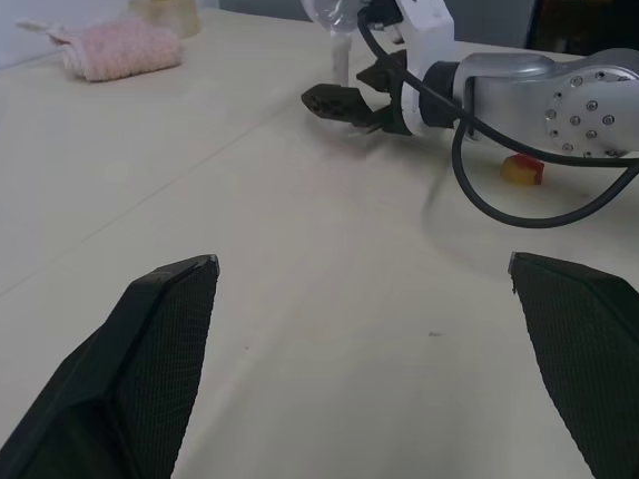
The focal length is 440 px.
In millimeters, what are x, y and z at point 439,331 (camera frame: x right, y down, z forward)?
(60, 46, 217)

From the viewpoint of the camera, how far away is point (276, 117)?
0.42m

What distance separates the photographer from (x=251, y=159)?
0.36 m

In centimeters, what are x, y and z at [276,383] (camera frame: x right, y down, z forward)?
(-1.9, 6.5, 19.8)

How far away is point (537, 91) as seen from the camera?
0.25m

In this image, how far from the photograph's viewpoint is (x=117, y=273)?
25.7cm

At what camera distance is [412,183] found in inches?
12.71

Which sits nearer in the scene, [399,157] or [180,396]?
[180,396]

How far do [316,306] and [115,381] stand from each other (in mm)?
177

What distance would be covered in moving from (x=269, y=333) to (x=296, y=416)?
0.153ft

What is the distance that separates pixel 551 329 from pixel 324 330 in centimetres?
14.5

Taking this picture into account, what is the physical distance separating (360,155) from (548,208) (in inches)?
5.82

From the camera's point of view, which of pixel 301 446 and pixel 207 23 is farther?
pixel 207 23

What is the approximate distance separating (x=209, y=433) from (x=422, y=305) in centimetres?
12.1

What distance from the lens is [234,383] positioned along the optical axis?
19.9cm

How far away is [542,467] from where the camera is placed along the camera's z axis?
0.16 meters

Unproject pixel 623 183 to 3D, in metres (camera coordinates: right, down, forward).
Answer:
(0.163, -0.030, 0.227)

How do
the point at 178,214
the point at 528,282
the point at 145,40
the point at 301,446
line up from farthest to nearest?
the point at 145,40, the point at 178,214, the point at 301,446, the point at 528,282

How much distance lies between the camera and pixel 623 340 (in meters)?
0.07

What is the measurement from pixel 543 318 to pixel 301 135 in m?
0.33

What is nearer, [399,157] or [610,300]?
[610,300]

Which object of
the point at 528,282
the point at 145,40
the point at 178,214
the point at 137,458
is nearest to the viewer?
the point at 137,458

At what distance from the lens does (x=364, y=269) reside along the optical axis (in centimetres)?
25.5
